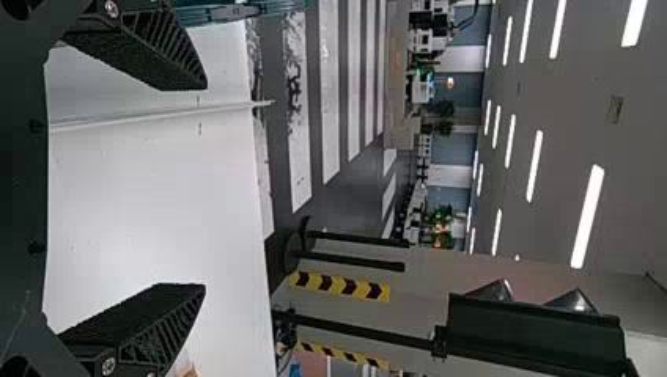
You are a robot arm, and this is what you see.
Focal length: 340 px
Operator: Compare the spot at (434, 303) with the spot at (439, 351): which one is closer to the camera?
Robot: The spot at (439, 351).
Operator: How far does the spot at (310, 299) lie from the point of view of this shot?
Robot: Roughly 2.71m.
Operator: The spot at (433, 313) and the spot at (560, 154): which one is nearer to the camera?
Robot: The spot at (433, 313).
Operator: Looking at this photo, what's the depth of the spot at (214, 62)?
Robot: Roughly 0.49m.
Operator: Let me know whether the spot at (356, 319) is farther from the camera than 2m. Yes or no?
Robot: Yes.
